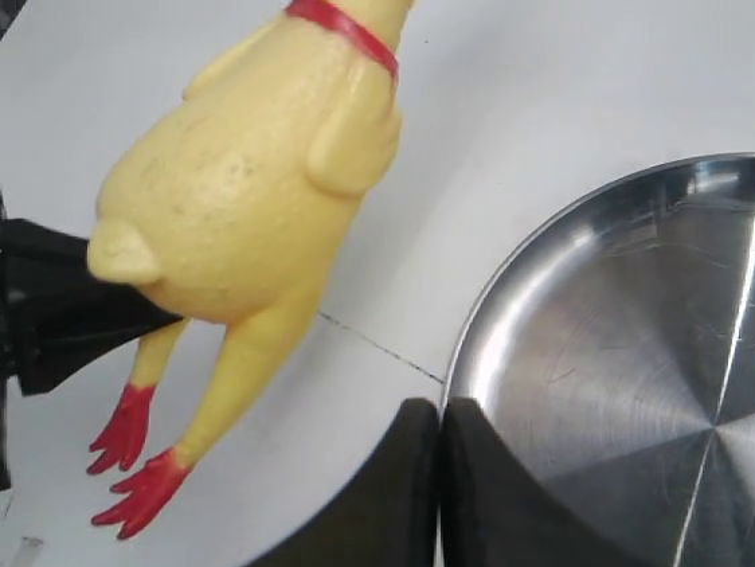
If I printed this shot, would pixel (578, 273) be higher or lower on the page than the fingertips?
higher
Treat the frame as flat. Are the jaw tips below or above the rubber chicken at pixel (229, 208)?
below
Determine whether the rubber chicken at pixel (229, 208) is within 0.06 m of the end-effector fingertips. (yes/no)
no
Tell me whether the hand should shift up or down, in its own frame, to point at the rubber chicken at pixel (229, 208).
up
